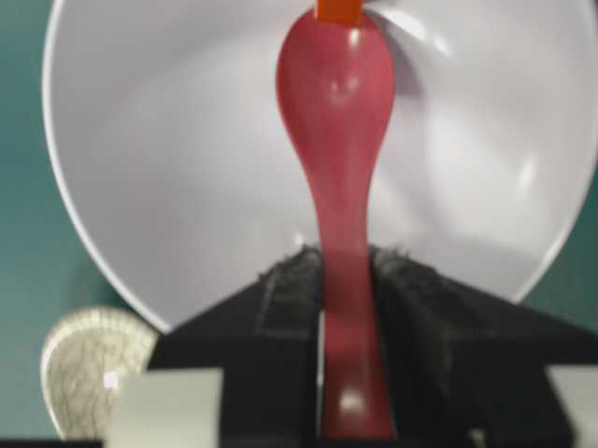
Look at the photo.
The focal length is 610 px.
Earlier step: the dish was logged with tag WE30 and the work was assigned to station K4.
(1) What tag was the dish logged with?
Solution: WE30
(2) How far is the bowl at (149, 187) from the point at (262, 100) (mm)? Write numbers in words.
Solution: fifty-two millimetres
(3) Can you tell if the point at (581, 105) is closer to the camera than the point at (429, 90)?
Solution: yes
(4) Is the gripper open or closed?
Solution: Closed, on a red handle
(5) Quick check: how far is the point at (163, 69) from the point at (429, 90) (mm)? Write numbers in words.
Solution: ninety-one millimetres
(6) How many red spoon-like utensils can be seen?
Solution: One
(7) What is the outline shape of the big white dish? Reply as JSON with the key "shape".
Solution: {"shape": "round"}
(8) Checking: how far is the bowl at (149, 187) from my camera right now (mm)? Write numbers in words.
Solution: two hundred ten millimetres
